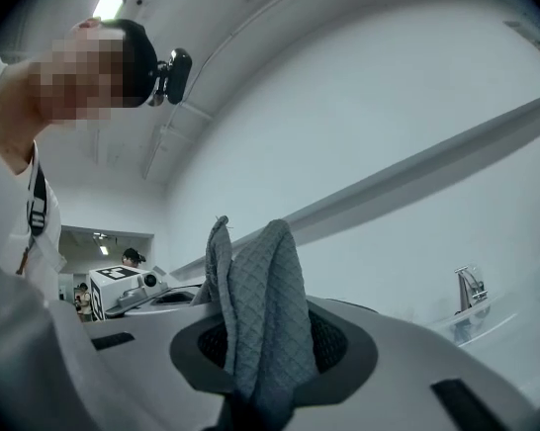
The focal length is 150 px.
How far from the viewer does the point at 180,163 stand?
2.10 meters

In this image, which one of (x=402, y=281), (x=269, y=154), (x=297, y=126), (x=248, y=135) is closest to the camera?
(x=402, y=281)

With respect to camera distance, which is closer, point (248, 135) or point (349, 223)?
point (349, 223)

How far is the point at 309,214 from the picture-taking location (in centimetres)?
83.2

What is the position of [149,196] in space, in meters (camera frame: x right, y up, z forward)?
(-2.061, 0.352, 2.196)

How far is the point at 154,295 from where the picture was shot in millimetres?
150

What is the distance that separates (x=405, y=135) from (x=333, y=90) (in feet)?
1.64

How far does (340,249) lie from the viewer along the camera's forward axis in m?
0.71

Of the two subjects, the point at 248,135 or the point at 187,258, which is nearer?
the point at 248,135

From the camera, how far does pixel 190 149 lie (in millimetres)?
1915

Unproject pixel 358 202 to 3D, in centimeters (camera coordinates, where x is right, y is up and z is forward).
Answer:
(44.8, 7.2, 68.6)

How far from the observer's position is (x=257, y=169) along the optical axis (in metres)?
0.97

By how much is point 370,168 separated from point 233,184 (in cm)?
90.2

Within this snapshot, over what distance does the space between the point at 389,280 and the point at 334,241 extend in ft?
1.09

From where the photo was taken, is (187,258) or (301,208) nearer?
(301,208)

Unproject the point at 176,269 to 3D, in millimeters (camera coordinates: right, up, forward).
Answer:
(-1251, -700, 1745)

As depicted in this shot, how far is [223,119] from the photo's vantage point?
1.44 m

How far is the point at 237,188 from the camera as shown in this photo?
107.9 centimetres

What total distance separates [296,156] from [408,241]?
709mm

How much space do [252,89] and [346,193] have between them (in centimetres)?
134.3

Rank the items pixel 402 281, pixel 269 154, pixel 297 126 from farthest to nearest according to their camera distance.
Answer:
pixel 269 154 > pixel 297 126 > pixel 402 281

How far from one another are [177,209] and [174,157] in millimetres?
832

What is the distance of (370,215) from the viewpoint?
64.1 cm
